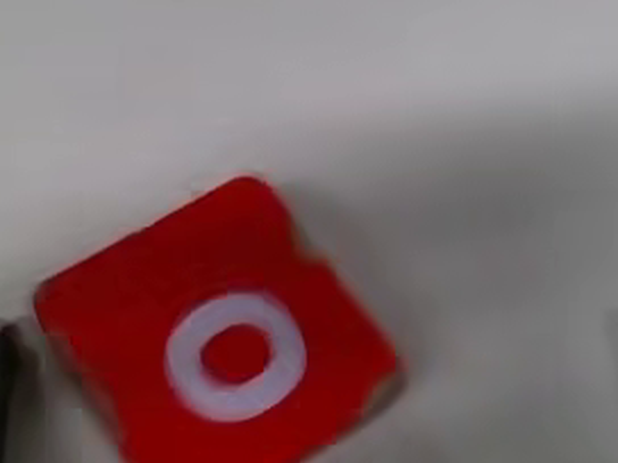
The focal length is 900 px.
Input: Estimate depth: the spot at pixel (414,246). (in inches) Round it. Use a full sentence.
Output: Relative to the camera, the spot at pixel (414,246) sits at a depth of 4 inches.
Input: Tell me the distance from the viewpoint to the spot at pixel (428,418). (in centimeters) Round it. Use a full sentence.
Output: The distance between the lens and the spot at pixel (428,418) is 10 centimeters.
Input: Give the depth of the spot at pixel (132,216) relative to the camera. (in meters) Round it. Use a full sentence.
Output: The range from the camera to the spot at pixel (132,216) is 0.11 meters.
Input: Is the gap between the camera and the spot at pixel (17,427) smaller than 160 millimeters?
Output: Yes.
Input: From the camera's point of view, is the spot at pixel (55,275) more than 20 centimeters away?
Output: No.
